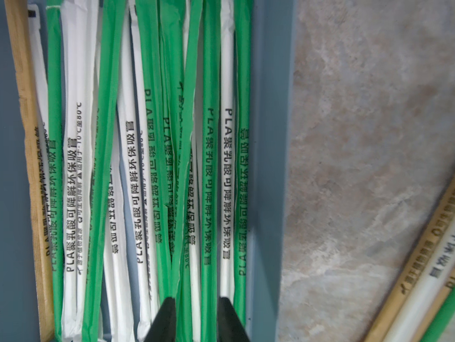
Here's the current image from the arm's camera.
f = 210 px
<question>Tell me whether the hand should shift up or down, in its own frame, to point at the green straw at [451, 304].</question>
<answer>down</answer>
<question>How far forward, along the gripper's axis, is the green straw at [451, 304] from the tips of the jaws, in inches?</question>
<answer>1.0 inches</answer>
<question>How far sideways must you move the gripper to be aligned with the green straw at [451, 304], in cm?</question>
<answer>14.9 centimetres right</answer>
